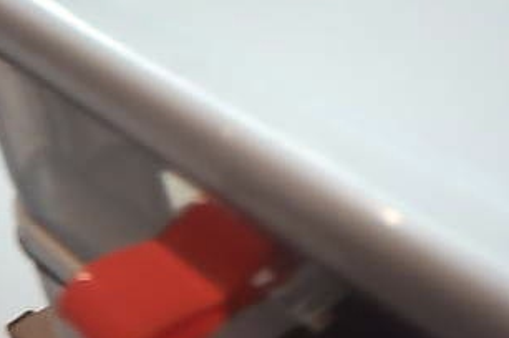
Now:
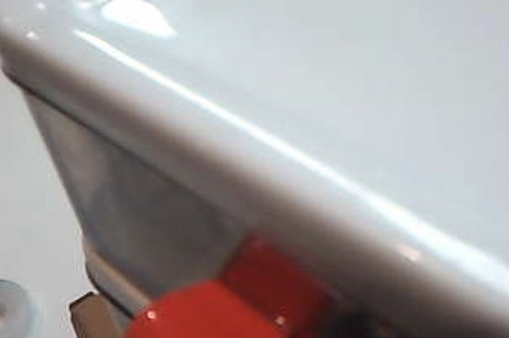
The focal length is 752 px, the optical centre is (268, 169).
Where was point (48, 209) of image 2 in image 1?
out of view
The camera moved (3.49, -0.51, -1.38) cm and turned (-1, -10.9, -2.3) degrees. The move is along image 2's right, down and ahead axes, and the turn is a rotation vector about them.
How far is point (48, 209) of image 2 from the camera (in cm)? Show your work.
Same point in image 1: out of view, so can't triangulate
Depth by eye ≈ 47.6 cm
